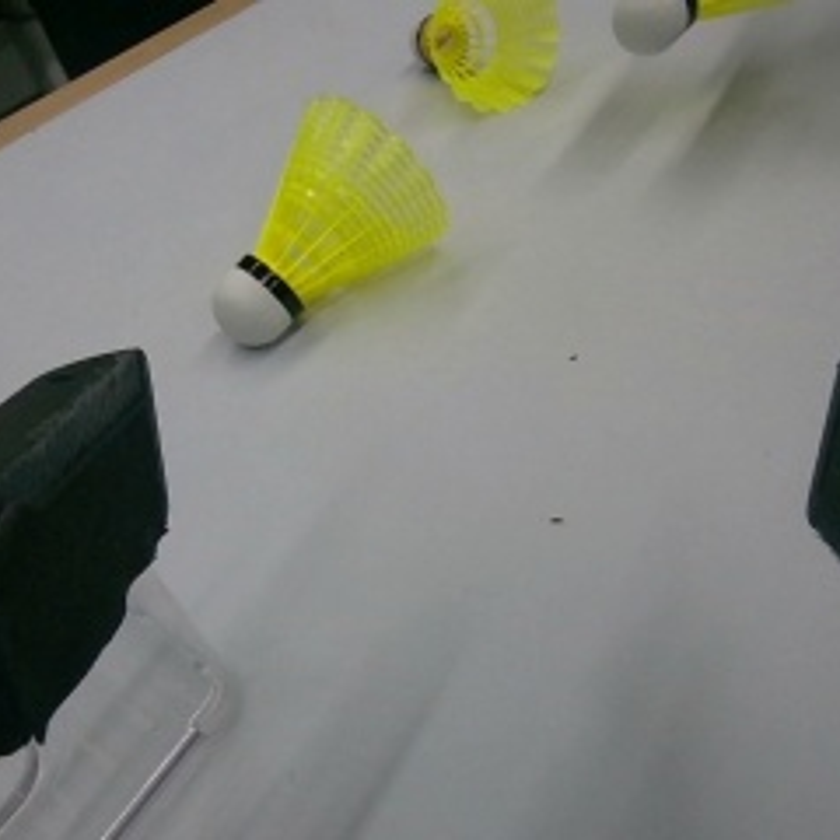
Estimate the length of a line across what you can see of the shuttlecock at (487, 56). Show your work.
Real size ≈ 6.4 cm
Edges: (421, 56), (554, 56)
Size in the image = 554 - 421 = 133 px
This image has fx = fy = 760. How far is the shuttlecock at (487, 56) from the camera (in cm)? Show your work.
Depth = focal length × real size / size in the image = 760 × 6.4 / 133 = 36.6 cm
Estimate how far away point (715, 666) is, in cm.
16.1
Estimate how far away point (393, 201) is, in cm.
25.5
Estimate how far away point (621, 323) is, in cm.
24.2
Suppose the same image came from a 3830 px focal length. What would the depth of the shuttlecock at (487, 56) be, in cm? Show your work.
Depth = focal length × real size / size in the image = 3830 × 6.4 / 133 = 184.3 cm
